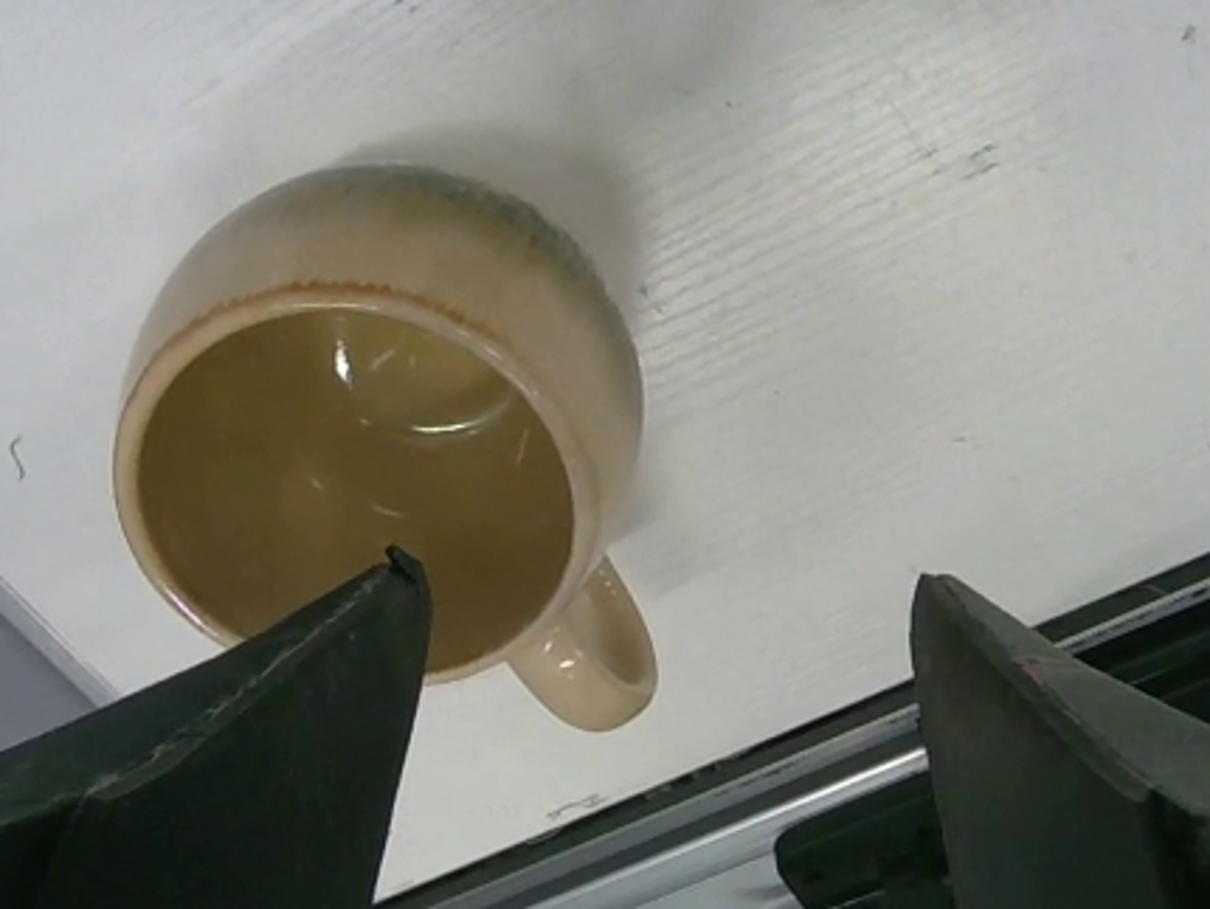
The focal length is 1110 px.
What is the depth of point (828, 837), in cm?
36.1
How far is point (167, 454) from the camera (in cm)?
20.4
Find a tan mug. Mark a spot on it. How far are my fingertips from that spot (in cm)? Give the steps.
Where the fingertips would meet: pixel (663, 596), depth ≈ 14.9 cm
Tan mug: pixel (384, 358), depth ≈ 27.3 cm
Ahead = object depth - fingertip depth = 27.3 - 14.9 = 12.4 cm
Right of the fingertips ≈ -7.3 cm
Down from the fingertips ≈ -4.4 cm
Straight-line distance = √(ahead² + right² + down²) = √(12.4² + (-7.3)² + (-4.4)²) = 15.0 cm
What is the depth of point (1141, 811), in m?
0.072
